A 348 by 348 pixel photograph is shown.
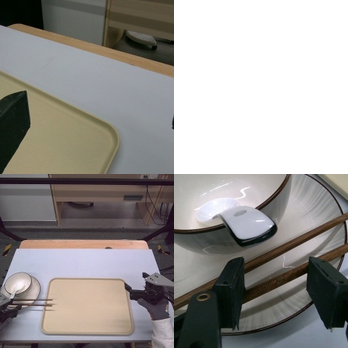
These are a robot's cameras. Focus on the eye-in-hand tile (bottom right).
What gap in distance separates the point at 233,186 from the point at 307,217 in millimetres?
82

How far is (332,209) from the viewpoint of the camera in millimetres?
140

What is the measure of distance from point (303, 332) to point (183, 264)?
125 mm

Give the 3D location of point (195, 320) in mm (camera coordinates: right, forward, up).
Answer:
(-23, 55, -21)

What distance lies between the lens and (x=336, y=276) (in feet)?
0.237

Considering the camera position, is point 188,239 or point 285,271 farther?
point 285,271

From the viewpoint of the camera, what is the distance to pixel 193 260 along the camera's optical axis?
157 millimetres

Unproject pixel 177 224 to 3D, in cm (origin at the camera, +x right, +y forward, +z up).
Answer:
(-7.1, 13.2, 3.1)

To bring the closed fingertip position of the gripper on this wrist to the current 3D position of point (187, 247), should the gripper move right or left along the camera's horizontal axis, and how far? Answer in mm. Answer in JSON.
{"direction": "left", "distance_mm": 60}

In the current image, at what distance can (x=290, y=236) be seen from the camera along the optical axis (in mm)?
156

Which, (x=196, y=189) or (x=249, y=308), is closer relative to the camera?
(x=249, y=308)

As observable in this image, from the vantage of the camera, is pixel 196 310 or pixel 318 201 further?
pixel 318 201

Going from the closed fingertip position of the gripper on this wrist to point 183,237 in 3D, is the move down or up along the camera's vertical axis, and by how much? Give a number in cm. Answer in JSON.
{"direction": "up", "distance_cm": 2.1}

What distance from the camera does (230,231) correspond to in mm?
63

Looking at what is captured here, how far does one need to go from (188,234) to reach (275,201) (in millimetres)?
53

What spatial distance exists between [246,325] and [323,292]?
2.23 inches

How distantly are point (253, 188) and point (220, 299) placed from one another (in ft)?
0.418

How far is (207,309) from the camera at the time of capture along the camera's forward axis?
6.0cm

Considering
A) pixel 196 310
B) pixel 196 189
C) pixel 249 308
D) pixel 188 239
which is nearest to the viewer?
pixel 196 310

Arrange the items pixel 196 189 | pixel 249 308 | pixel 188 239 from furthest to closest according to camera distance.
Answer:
1. pixel 196 189
2. pixel 249 308
3. pixel 188 239

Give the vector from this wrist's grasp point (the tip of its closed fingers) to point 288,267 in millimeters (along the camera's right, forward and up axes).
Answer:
(15, 28, 1)

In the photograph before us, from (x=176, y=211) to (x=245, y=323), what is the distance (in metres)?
0.109

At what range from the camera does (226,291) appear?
69 mm

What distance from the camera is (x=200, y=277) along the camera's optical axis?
0.148 meters

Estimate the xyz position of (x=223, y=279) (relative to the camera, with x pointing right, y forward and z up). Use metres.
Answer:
(-0.018, 0.074, -0.009)

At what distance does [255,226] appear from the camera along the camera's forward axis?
0.062 metres

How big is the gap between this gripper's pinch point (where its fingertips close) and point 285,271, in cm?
3.0
